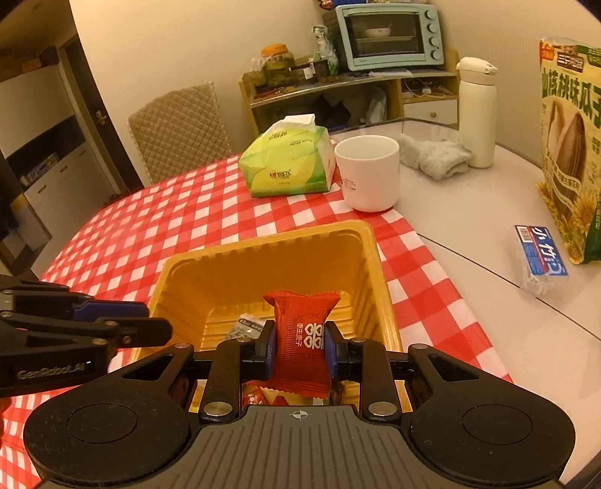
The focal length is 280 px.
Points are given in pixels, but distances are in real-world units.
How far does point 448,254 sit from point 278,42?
127.6cm

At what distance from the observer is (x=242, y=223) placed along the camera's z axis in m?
0.419

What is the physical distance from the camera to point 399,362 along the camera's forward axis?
0.279ft

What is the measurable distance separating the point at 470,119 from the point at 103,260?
0.713m

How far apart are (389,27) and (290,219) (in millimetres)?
1074

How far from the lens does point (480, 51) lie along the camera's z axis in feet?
2.176

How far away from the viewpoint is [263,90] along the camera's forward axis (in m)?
1.010

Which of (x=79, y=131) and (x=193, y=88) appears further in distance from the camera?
(x=79, y=131)

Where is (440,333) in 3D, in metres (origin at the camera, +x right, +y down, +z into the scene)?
(0.122, 0.063, 0.217)

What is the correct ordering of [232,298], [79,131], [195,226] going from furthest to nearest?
[79,131], [195,226], [232,298]

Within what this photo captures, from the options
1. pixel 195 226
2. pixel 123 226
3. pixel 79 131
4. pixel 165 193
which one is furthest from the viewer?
pixel 79 131

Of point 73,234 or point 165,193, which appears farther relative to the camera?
point 73,234

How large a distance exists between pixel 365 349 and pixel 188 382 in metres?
0.059

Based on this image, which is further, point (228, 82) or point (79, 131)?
point (79, 131)

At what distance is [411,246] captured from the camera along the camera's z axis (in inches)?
11.76

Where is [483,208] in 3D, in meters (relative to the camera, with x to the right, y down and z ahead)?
(0.254, -0.071, 0.325)

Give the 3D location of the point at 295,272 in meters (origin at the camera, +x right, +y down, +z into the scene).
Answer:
(-0.004, 0.012, 0.276)

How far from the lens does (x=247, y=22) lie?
93.7 cm

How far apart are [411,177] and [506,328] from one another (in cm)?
28.1

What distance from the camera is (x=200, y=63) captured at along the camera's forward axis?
1031mm

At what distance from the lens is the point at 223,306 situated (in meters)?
0.302

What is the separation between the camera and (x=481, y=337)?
0.645 feet

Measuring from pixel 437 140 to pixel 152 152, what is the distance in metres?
1.158
